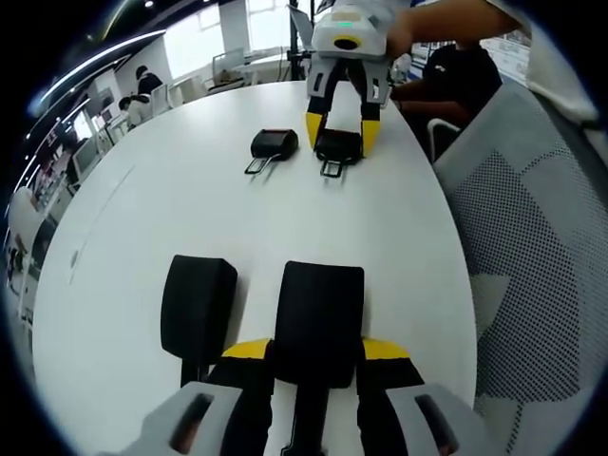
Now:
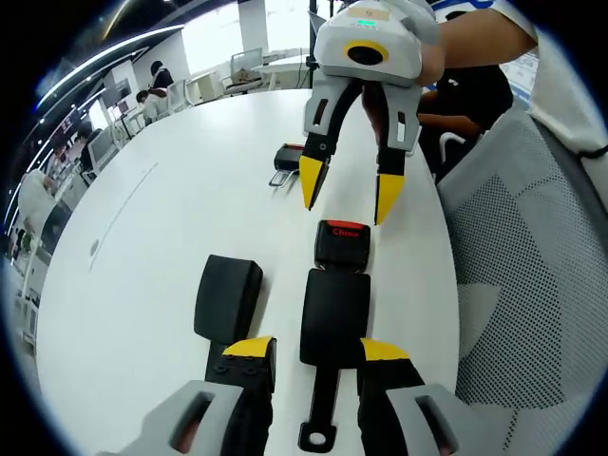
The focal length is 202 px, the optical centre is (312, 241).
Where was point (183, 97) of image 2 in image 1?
[166, 102]
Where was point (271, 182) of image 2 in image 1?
[247, 170]
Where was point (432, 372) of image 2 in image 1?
[445, 378]
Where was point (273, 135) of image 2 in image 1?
[252, 125]
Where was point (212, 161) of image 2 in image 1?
[188, 157]
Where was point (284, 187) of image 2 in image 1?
[262, 174]
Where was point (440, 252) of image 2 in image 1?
[444, 237]
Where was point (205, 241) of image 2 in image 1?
[177, 241]
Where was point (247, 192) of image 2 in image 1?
[222, 184]
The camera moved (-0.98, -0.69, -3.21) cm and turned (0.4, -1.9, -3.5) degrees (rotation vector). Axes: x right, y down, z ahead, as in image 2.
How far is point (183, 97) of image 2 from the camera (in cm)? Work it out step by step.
In image 1: (166, 102)
Lens distortion: too large to triangulate
Estimated depth ≈ 165.8 cm
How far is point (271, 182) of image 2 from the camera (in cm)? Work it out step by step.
In image 1: (247, 170)
Lens distortion: too large to triangulate
Estimated depth ≈ 25.8 cm
